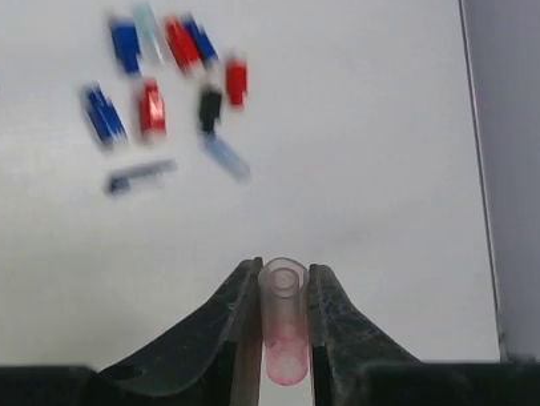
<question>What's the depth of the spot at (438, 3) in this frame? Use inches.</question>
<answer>23.4 in</answer>
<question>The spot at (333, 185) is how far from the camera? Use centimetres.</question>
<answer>46.3 cm</answer>
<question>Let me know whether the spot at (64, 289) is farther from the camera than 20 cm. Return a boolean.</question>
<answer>True</answer>
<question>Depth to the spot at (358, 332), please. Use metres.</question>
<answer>0.091 m</answer>
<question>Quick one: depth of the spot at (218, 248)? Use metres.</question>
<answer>0.379 m</answer>
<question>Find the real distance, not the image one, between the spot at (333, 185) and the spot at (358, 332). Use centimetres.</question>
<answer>37.7 cm</answer>
